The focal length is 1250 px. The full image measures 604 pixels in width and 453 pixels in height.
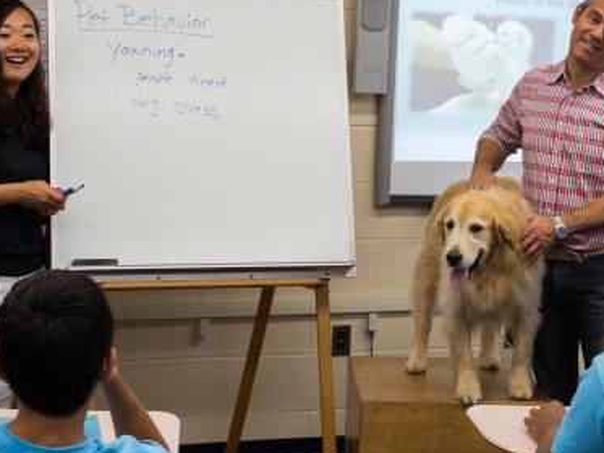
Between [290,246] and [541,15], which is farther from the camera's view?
[541,15]

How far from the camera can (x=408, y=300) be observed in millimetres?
4757

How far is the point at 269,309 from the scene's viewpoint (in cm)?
434

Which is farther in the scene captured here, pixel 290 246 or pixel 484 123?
pixel 484 123

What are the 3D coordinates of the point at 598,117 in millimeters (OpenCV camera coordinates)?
(853, -314, 3569)

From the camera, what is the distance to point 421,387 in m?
3.89

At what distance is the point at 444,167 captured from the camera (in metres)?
4.69

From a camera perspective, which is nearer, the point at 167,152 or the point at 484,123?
the point at 167,152

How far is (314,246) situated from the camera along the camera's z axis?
156 inches

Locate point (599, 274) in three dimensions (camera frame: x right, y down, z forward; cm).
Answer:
(86, 14, 359)

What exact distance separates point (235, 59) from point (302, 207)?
514mm

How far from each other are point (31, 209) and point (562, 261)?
1.54m

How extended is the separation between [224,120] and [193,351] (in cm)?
103

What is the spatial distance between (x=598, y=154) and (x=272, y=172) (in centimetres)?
101

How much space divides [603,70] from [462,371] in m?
0.99

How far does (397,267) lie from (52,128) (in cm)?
156

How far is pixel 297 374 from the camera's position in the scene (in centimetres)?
472

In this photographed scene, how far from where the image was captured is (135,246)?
149 inches

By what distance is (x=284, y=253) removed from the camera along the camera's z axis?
12.9 ft

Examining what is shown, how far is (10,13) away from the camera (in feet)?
11.9

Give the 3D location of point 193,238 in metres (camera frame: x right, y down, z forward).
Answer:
(-0.33, 0.04, 3.84)
